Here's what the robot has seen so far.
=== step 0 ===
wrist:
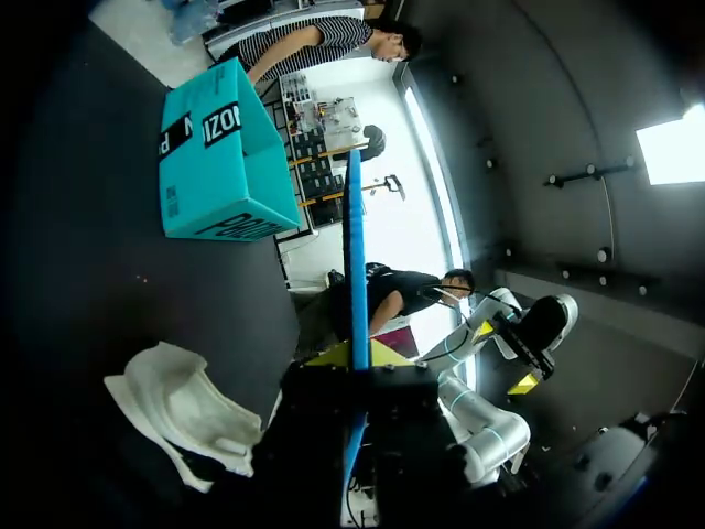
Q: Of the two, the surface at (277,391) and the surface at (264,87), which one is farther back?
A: The surface at (264,87).
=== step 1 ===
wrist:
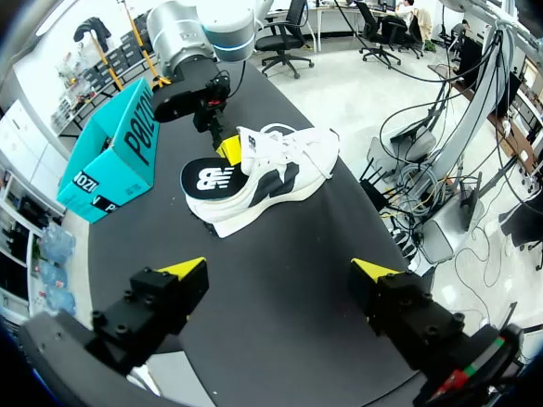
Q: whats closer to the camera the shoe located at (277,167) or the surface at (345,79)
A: The shoe located at (277,167).
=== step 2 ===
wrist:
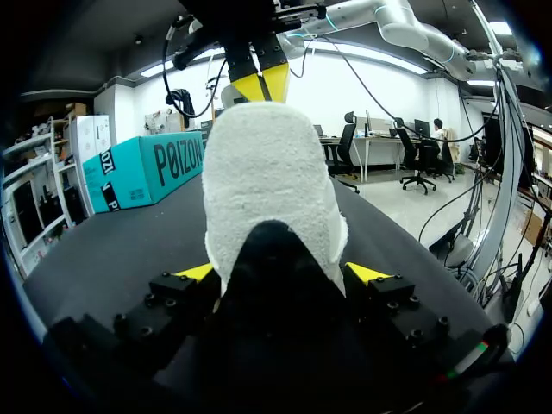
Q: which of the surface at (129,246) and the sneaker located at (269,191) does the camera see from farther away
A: The surface at (129,246).
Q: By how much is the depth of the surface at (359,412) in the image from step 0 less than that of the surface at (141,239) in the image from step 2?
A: 0.12 m.
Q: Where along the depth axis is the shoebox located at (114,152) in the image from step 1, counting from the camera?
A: 0.28 m.
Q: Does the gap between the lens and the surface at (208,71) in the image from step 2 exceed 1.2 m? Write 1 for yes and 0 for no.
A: 1
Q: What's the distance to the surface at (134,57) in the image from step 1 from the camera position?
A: 1.53 m.
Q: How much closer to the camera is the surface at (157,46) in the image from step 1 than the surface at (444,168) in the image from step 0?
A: 2.76 m.
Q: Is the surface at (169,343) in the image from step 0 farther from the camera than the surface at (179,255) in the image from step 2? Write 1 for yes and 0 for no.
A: 1
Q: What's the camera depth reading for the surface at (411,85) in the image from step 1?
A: 1.64 m.
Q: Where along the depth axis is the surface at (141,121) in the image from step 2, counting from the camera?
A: 2.58 m.
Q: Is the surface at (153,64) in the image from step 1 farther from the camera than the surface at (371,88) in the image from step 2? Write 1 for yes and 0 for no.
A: 0
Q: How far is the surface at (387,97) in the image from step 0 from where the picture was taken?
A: 3.17 m.
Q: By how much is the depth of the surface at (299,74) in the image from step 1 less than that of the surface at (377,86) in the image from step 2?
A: 0.82 m.
